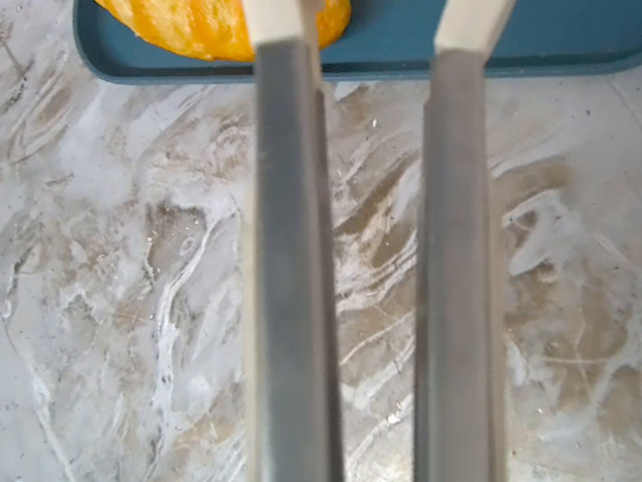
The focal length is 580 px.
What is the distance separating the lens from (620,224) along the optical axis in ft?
0.59

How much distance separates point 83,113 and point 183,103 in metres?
0.06

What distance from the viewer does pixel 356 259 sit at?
224 mm

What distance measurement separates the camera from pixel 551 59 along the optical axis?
189mm

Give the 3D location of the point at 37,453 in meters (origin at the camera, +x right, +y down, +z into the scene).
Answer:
(-0.132, 0.092, 0.301)

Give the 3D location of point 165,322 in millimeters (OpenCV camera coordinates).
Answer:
(-66, 32, 267)

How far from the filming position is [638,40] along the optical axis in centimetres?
17.4

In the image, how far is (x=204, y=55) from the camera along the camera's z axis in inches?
9.06

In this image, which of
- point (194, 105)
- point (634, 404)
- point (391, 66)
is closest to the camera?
point (634, 404)

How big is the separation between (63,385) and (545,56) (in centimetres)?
25.5

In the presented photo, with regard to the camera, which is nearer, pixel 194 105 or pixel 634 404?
pixel 634 404

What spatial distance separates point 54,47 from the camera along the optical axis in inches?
12.12

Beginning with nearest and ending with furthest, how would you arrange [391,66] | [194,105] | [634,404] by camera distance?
1. [634,404]
2. [391,66]
3. [194,105]

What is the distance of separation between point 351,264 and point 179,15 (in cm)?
10.8

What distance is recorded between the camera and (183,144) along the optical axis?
0.873 ft

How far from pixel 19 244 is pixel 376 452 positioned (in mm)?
209

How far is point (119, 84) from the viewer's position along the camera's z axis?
28.6 cm

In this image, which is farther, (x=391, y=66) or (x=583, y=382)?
(x=391, y=66)

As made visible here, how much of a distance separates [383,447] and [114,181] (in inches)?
6.64

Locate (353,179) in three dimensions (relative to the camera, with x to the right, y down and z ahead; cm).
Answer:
(1.4, -2.3, 22.6)

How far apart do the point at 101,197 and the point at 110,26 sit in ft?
0.25

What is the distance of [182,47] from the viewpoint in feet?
0.74
